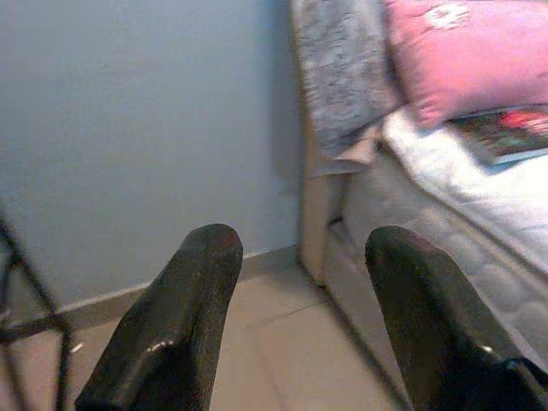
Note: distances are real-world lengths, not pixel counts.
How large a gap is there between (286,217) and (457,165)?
0.55 metres

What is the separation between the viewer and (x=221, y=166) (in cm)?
88.0

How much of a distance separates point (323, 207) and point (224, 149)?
292 millimetres

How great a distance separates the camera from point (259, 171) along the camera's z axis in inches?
36.42

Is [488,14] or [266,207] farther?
[266,207]

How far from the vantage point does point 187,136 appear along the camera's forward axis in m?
0.82

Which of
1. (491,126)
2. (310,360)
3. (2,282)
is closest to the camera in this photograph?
(491,126)

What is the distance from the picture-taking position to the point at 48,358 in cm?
87.7

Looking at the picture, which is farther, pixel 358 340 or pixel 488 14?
pixel 358 340

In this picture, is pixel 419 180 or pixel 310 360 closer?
pixel 419 180

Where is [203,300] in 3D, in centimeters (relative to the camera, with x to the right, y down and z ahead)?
(-1.4, 1.8, 6.7)

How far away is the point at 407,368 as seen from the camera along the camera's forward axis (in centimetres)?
7.8

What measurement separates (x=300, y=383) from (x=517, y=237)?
60.5 cm

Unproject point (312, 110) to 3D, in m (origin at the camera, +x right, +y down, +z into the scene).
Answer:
(0.068, -0.193, 0.693)

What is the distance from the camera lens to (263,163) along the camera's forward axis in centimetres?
91.7

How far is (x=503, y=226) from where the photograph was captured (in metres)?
0.50

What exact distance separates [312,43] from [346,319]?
0.72m

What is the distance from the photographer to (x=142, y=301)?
66 mm

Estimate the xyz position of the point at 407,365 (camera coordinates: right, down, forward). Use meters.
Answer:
(0.029, 0.036, 0.079)

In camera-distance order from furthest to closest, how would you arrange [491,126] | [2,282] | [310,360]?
[310,360] → [2,282] → [491,126]

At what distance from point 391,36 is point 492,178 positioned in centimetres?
33.1

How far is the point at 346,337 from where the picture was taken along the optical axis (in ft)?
3.09
